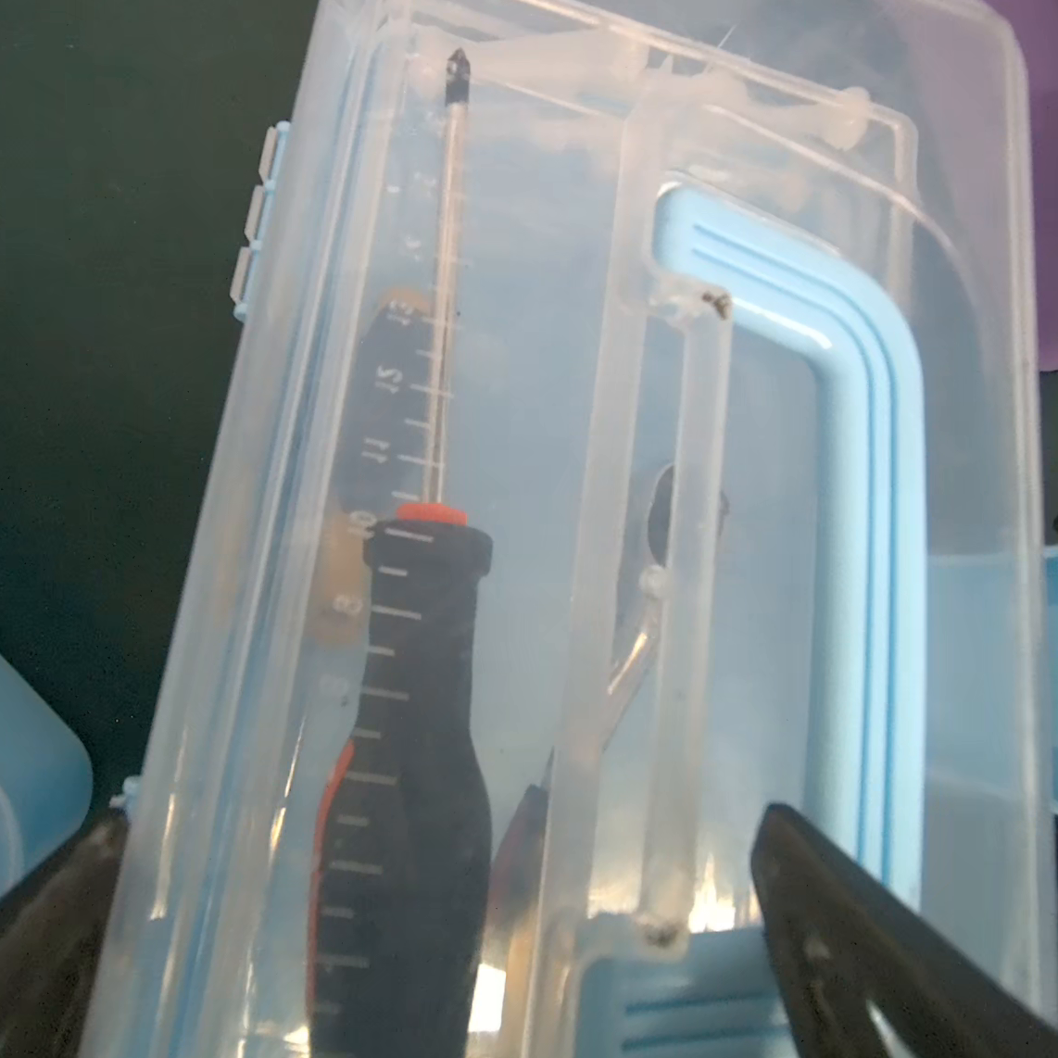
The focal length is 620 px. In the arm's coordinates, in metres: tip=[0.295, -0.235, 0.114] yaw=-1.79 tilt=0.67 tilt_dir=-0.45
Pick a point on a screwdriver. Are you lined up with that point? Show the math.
Screwdriver: pixel (404, 827)
Going straight down, the gripper lands at: (444, 857)
Gap right in the image ≈ -0.006 m
Gap up in the image ≈ 0.005 m
Image right, in the arm's axes = (cos(yaw), sin(yaw)) = (cos(-1.79), sin(-1.79)) = (-0.217, -0.976)
Image up, in the arm's axes = (-sin(yaw), cos(yaw)) = (0.976, -0.217)
Move = gap right × image right + gap up × image up = -0.006 × (-0.217, -0.976) + 0.005 × (0.976, -0.217) = (0.006, 0.005) m
New position = tip + move = (0.295, -0.235) + (0.006, 0.005) = (0.301, -0.230) m
Distance to move = √(0.006² + 0.005²) = 0.008 m
Lined up (within 0.02 m)? 0.008 < 0.02, so yes
